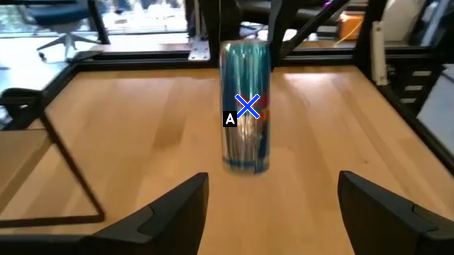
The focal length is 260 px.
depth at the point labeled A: 10 in.
